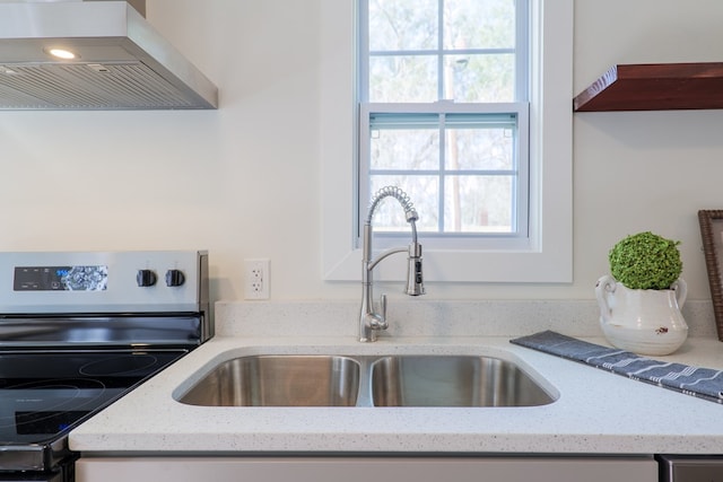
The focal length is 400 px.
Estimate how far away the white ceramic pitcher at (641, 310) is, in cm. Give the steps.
Edge pixels: (595, 293), (687, 293)
Physical size ~ 22.9 cm
Size in pixels = 687 - 595 = 92 px
Depth = focal length * physical size / size in pixels = 400 * 22.9 / 92 = 99.6 cm
